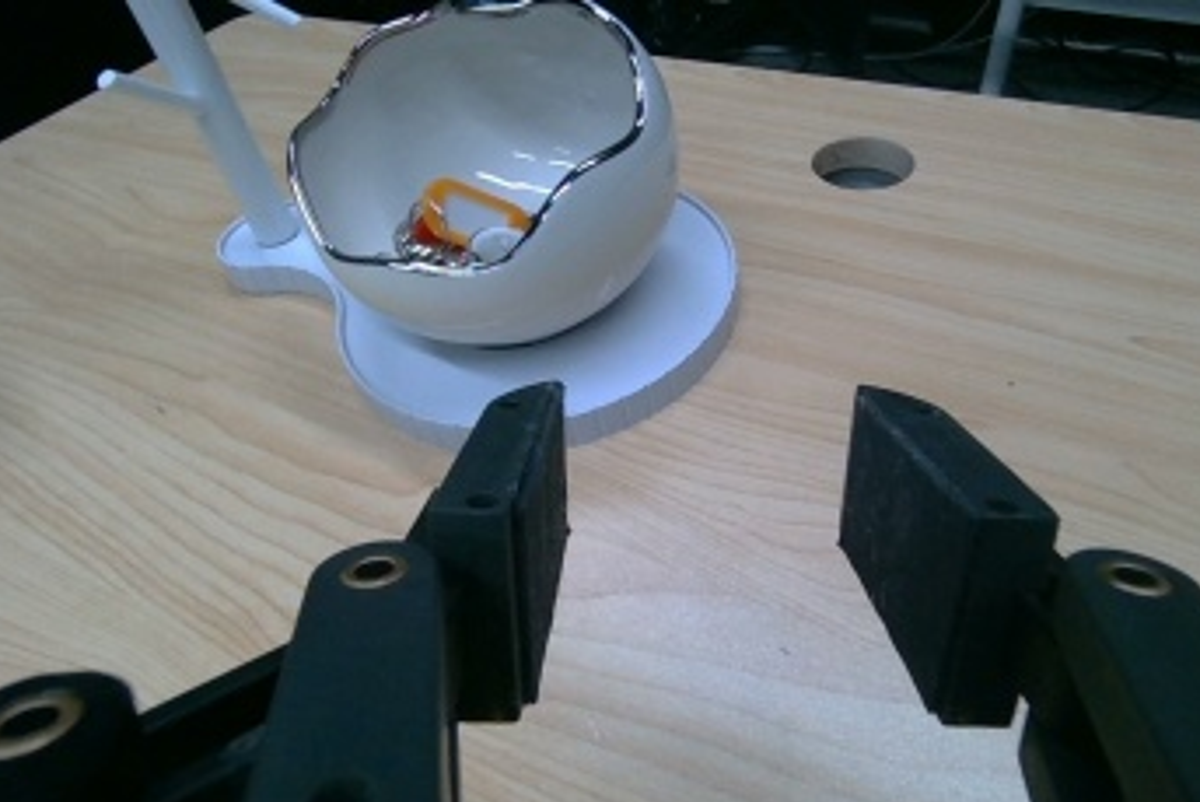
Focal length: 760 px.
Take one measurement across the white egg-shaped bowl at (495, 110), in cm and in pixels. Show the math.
Actual size ≈ 13.1 cm
Opposite edges: (292, 182), (673, 167)
Size in the image = √((673 - 292)² + (182 - 167)²) = 381 px
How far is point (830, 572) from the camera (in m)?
0.230
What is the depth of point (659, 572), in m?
0.237
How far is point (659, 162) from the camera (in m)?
0.249
